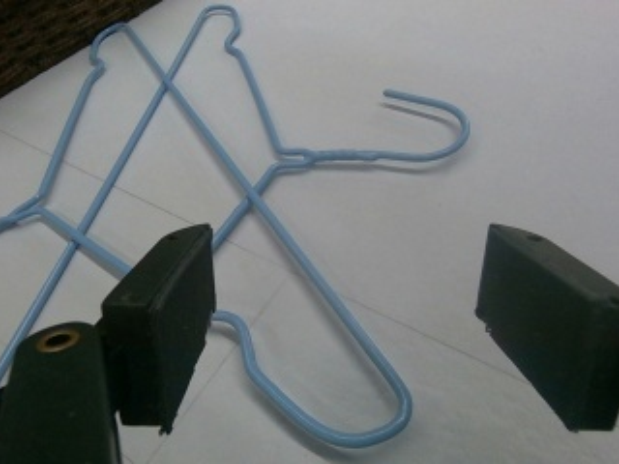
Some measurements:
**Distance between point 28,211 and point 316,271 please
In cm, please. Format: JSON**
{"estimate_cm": 17}

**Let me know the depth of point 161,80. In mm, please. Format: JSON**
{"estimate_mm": 306}

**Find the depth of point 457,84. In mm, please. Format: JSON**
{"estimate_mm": 251}

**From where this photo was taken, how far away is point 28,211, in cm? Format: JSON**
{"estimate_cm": 23}

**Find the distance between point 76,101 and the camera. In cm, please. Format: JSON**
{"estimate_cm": 30}

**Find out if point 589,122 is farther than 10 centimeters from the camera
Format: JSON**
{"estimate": true}

